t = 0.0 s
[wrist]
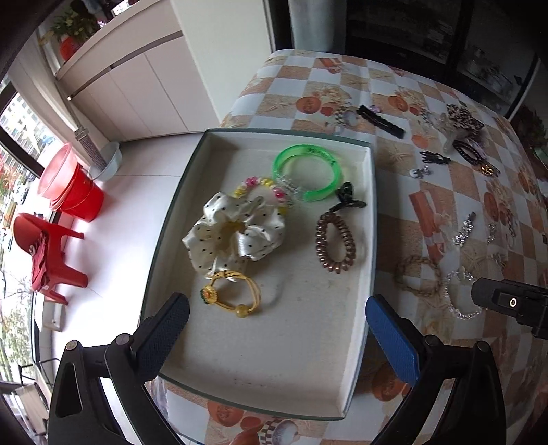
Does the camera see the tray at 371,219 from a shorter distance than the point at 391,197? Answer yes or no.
Yes
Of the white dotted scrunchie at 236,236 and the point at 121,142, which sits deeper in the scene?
The point at 121,142.
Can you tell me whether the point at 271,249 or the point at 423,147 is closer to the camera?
The point at 271,249, by the look of it.
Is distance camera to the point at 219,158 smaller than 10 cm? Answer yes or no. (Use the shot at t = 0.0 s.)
No
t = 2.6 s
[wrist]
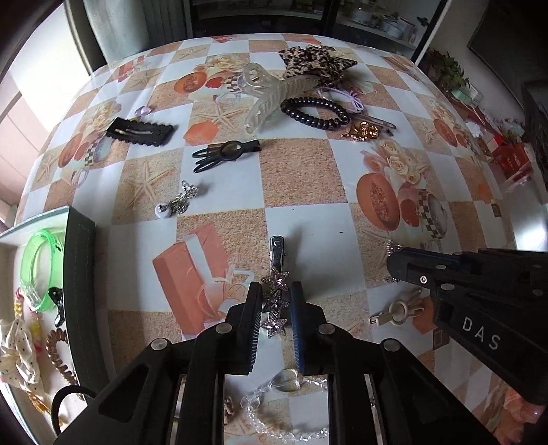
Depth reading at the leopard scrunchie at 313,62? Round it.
14 cm or so.
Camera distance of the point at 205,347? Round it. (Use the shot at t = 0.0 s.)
About 18 cm from the camera.
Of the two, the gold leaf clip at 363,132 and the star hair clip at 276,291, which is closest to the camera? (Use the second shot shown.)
The star hair clip is in front.
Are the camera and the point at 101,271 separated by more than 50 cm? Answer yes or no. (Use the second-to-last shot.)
Yes
